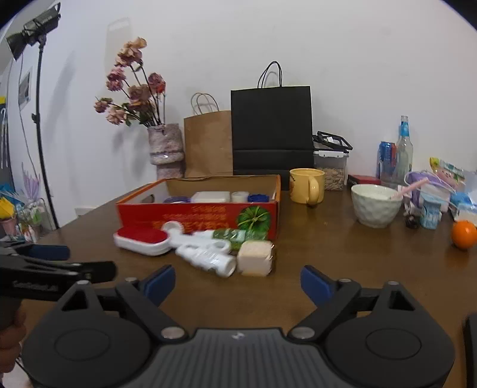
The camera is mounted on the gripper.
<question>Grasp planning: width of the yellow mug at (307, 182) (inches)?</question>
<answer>3.6 inches</answer>
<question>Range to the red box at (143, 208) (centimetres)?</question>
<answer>40.9 centimetres</answer>
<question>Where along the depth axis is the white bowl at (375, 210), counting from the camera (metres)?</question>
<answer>0.377 metres</answer>
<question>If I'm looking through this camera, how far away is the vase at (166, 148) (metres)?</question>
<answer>0.759 metres</answer>
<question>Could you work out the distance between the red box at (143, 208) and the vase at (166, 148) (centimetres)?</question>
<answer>42.6 centimetres</answer>
